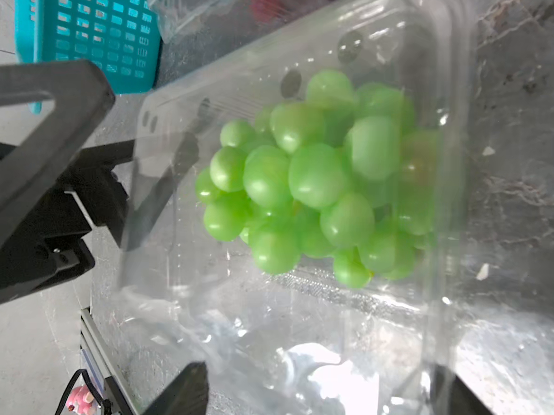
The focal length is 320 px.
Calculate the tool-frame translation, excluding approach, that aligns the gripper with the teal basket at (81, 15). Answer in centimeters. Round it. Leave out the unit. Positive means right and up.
[-21, 10]

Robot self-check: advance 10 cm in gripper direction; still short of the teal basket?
Yes.

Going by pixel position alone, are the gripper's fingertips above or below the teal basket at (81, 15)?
Below.

